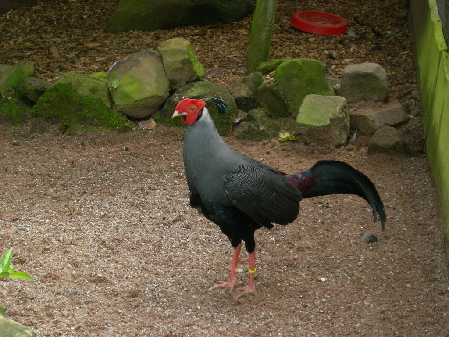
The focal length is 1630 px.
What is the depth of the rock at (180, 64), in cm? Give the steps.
Edge pixels: (173, 38), (188, 82)
Physical span ≈ 15.2 cm
Span in the image = √((188 - 173)² + (82 - 38)²) = 46 px
Depth = focal length · physical span / span in the image = 1630 · 15.2 / 46 = 538.6 cm
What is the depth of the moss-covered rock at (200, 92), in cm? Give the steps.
Edge pixels: (164, 103), (238, 116)
Physical span ≈ 22.9 cm
Span in the image = √((238 - 164)² + (116 - 103)²) = 75 px
Depth = focal length · physical span / span in the image = 1630 · 22.9 / 75 = 497.7 cm
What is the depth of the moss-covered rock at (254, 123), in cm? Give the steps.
Edge pixels: (235, 129), (279, 129)
Physical span ≈ 13.5 cm
Span in the image = 279 - 235 = 44 px
Depth = focal length · physical span / span in the image = 1630 · 13.5 / 44 = 500.1 cm
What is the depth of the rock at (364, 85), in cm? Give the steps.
Edge pixels: (340, 83), (388, 83)
Physical span ≈ 15.2 cm
Span in the image = 388 - 340 = 48 px
Depth = focal length · physical span / span in the image = 1630 · 15.2 / 48 = 516.2 cm
